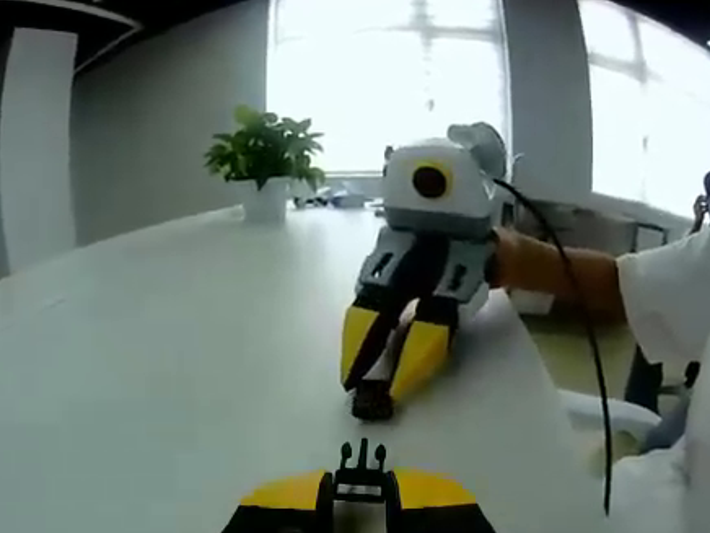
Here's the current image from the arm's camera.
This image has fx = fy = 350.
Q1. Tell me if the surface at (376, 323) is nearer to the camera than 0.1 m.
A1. no

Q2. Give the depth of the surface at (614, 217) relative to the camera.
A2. approximately 1.94 m

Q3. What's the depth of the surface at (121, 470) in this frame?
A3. approximately 0.12 m

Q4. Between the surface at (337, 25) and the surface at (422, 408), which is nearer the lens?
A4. the surface at (422, 408)

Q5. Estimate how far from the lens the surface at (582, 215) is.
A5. approximately 2.00 m

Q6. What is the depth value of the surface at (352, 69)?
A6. approximately 2.19 m

